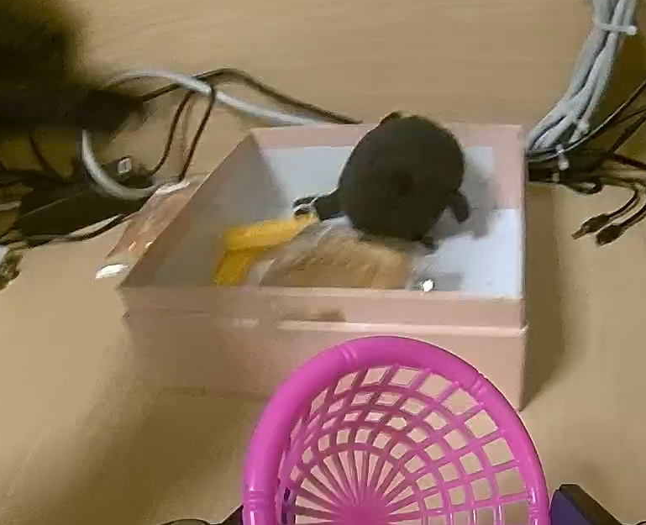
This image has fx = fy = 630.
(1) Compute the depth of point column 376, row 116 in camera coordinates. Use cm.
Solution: 48.5
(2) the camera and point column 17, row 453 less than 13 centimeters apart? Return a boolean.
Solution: False
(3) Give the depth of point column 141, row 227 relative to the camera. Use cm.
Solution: 42.7
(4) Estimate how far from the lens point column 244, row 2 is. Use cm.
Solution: 45.6
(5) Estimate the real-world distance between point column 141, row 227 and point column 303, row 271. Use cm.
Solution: 15.5
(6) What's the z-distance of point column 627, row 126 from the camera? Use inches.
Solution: 16.4
